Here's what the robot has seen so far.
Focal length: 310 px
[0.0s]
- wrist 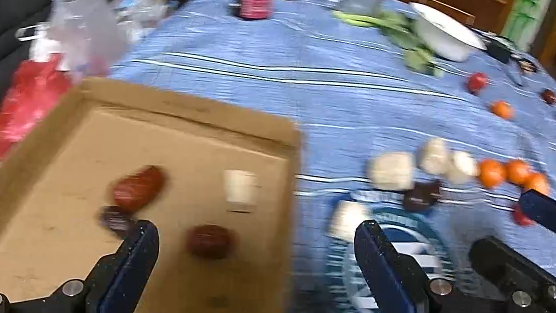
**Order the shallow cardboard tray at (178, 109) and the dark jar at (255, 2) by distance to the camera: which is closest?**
shallow cardboard tray

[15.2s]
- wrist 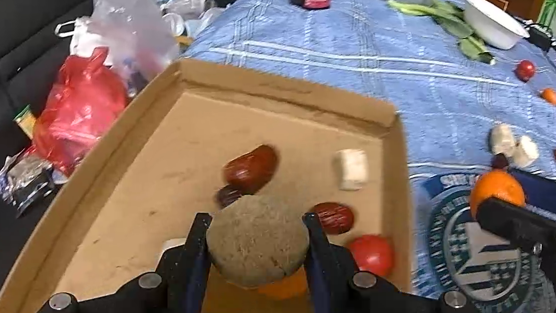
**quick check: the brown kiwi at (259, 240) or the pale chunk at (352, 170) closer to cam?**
brown kiwi

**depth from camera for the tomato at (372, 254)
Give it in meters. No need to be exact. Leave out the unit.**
0.16

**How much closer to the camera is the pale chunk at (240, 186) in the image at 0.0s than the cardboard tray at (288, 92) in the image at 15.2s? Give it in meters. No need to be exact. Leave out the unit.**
0.05

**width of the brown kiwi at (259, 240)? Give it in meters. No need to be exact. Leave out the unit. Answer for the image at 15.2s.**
0.03

